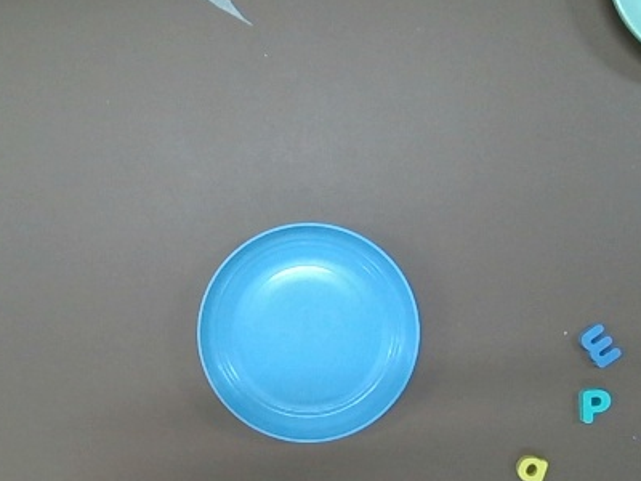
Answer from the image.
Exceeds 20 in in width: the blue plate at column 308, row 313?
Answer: no
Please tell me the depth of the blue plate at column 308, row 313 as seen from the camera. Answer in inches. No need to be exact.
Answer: about 22 in
